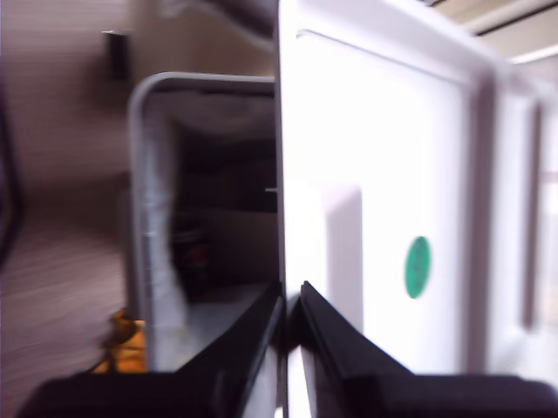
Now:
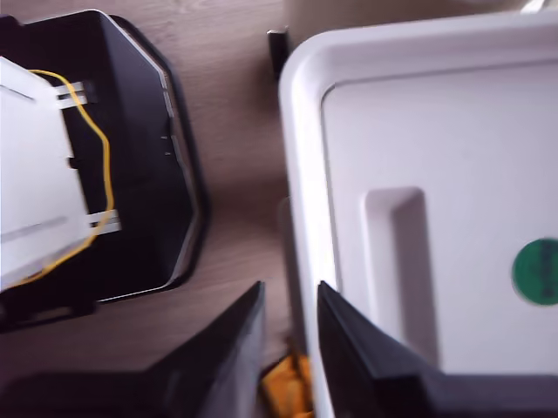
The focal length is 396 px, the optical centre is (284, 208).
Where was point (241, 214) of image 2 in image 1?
[62, 214]
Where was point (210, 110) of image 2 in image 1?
[32, 99]
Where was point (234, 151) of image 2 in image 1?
[57, 147]
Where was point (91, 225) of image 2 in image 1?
out of view
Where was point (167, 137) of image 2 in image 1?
out of view
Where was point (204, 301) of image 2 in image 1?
[9, 309]
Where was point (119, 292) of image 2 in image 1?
out of view
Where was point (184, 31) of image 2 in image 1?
[8, 13]
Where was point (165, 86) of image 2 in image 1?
out of view
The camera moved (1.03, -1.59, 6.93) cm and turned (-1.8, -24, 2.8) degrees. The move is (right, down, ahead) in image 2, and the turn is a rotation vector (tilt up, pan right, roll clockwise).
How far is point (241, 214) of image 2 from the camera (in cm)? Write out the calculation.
Match in image 1: (62, 214)
Lens distortion: small
Corrected for the turn = (62, 214) rotated by (1.8, 24, -2.8) degrees = (248, 207)
Disparity in x = 248 - 241 = 7 px, too small to triangulate
Depth by eye ~ 87.5 cm
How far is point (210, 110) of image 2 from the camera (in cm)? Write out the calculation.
Match in image 1: (32, 99)
Lens distortion: small
Corrected for the turn = (32, 99) rotated by (1.8, 24, -2.8) degrees = (220, 110)
Disparity in x = 220 - 210 = 10 px
Pixels from centre = 220 - 284 = -64 px
Depth = (focal length * move right - pixels from centre * move ahead) / disparity = (396 * 1.03 - (-64) * 6.93) / 10 = (407.88 - (-443.52)) / 10 = 851.4 / 10 = 85.1 cm
